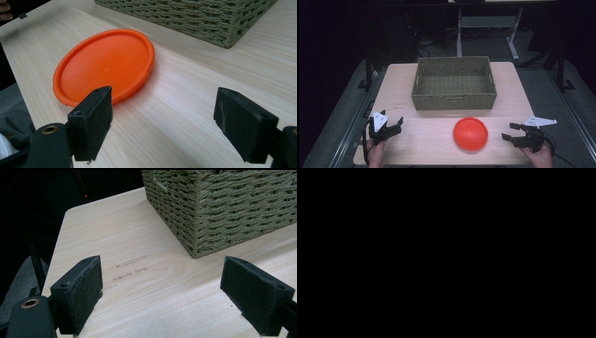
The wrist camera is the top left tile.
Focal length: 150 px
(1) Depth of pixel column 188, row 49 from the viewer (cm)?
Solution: 22.2
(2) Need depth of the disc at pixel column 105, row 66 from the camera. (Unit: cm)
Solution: 23.2
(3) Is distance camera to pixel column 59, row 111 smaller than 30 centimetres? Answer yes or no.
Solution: Yes.
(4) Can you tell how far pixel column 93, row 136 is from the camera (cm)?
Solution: 6.9
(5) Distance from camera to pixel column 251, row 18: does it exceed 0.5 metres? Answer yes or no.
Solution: No.
